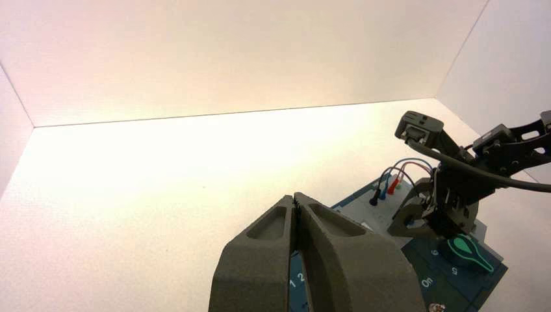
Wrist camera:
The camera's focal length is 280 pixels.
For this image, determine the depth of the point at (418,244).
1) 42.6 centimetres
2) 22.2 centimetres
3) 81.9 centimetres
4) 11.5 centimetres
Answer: 1)
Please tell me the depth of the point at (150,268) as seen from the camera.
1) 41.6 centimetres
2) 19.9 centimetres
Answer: 1)
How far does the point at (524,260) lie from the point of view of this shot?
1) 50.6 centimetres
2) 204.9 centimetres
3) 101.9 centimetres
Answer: 1)
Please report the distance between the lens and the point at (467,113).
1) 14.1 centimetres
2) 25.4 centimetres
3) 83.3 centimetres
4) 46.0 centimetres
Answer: 3)
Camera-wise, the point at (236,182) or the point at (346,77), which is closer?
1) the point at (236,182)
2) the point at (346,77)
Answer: 1)
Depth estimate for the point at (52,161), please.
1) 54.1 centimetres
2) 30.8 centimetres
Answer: 1)
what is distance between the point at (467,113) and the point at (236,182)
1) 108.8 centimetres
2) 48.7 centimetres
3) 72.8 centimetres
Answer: 3)
